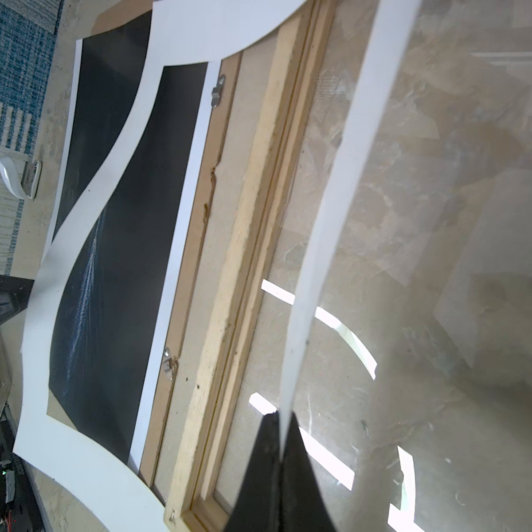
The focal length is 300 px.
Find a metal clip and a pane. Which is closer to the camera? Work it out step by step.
Metal clip: pixel (222, 78), depth ≈ 22.0 cm
Pane: pixel (518, 287), depth ≈ 11.1 cm
Depths: 11.1 < 22.0
Answer: pane
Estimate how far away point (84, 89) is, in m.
0.379
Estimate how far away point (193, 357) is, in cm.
21.8
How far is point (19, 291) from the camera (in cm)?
22.8
